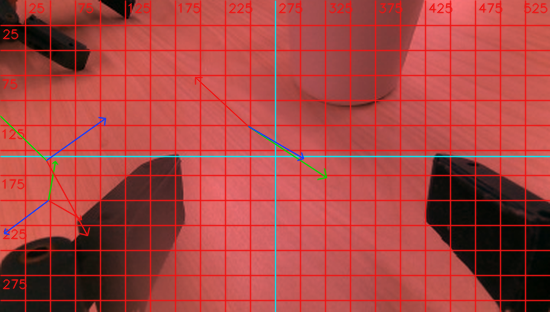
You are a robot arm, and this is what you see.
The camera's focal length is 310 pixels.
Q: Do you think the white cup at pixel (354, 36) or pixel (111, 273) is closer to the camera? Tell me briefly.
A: Pixel (111, 273), by the look of it.
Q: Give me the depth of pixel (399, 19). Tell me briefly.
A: Maybe 0.149 m.
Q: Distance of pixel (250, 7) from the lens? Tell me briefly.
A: 0.285 m.
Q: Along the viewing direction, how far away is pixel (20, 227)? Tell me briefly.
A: Approximately 0.153 m.
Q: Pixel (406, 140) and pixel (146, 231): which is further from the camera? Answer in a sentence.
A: The more distant is pixel (406, 140).
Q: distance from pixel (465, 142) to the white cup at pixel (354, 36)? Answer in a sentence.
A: My estimate is 0.083 m.
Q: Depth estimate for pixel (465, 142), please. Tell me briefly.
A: 0.168 m, roughly.
